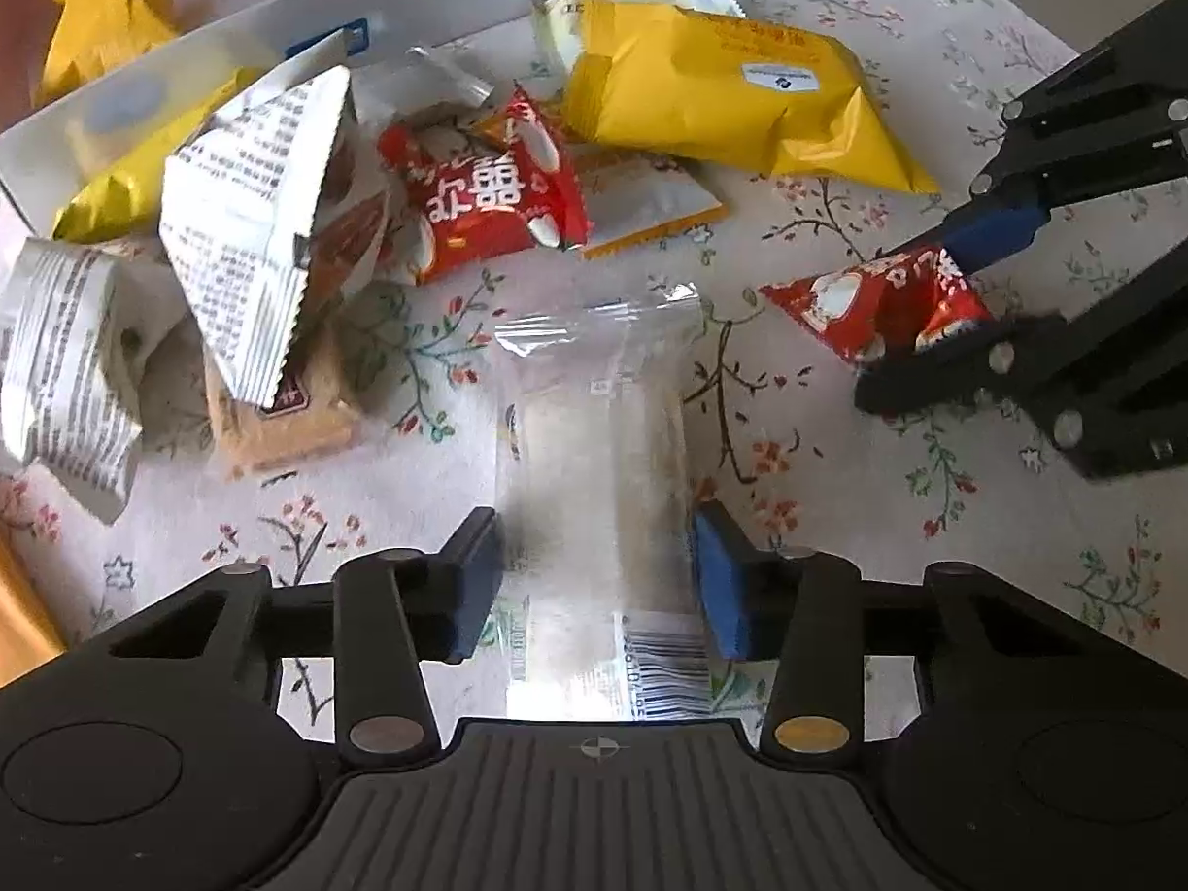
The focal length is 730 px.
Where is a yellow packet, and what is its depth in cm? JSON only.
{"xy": [754, 96], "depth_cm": 19.9}
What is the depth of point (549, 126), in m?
0.19
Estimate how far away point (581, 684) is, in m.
0.13
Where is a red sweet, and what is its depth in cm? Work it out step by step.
Pixel: (904, 302)
Opposite edges: (866, 264), (888, 352)
Apparent size = √((888 - 866)² + (352 - 264)²) = 91 px
Actual size ≈ 2.3 cm
Distance = focal length × actual size / apparent size = 730 × 2.3 / 91 = 18.5 cm
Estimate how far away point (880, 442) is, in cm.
18.3
